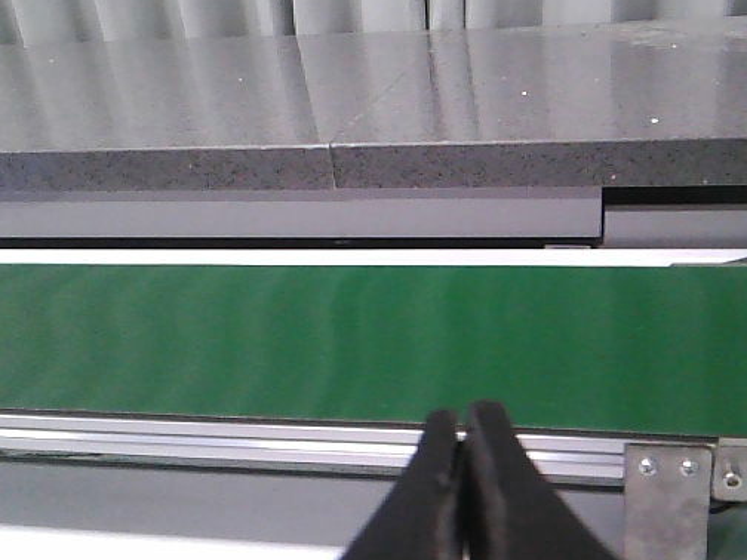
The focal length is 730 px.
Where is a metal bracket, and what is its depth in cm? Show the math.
Pixel: (667, 479)
Edges: (624, 508), (707, 511)
Span in the image = √((707 − 624)² + (511 − 508)²) = 83 px
Actual span ≈ 3.3 cm
Depth = focal length × actual span / span in the image = 730 × 3.3 / 83 = 29.0 cm
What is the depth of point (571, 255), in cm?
60.9
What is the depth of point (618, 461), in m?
0.297
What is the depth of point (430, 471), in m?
0.091
